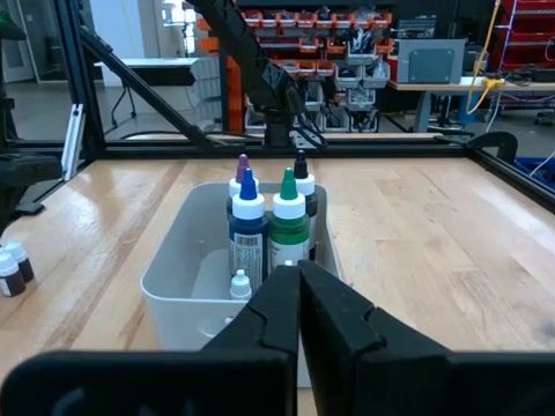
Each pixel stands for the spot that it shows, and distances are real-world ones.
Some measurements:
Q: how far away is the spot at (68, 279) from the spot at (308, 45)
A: Estimated: 2072 millimeters.
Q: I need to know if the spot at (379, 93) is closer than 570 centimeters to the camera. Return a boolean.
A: True
